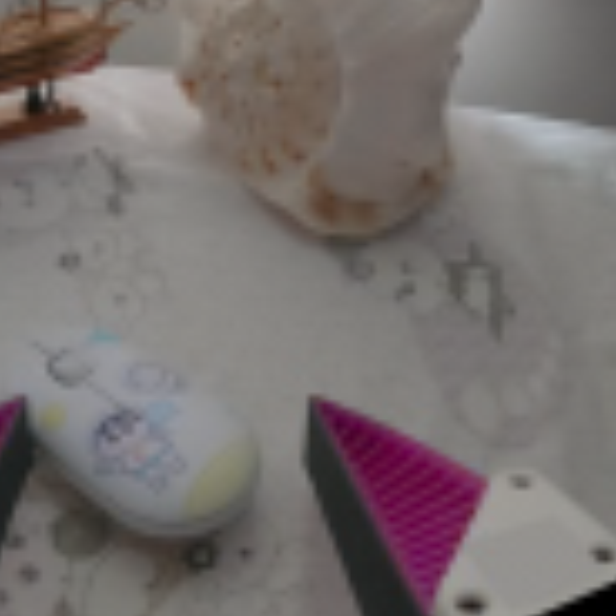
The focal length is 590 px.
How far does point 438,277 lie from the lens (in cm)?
31.0

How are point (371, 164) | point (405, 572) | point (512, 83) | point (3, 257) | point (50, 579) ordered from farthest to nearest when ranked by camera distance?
1. point (512, 83)
2. point (371, 164)
3. point (3, 257)
4. point (50, 579)
5. point (405, 572)

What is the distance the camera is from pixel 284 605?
0.596ft

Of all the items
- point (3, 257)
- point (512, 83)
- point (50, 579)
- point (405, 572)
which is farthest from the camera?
point (512, 83)

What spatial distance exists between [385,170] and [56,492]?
222 mm

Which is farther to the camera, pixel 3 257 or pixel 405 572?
pixel 3 257

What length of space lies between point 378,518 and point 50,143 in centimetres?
31.7

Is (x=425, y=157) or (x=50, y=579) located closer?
(x=50, y=579)

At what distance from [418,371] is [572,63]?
2.063 ft

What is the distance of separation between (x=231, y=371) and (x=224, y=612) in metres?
0.104

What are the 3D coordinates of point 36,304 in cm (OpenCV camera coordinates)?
(-12.1, 0.2, 24.6)

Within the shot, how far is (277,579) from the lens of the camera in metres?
0.188

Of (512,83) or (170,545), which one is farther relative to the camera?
(512,83)

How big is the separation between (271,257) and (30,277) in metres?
0.120

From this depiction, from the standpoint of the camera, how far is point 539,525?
99 mm

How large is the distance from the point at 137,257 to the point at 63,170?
0.287 ft

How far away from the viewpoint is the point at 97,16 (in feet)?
1.033

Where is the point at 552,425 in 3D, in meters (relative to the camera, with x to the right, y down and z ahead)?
(0.116, 0.059, 0.253)

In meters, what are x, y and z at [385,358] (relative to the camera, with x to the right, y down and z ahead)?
(0.035, 0.023, 0.265)

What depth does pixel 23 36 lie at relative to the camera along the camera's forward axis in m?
0.284

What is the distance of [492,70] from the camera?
69.8 cm

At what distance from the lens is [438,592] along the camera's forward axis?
85 mm

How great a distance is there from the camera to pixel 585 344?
292mm
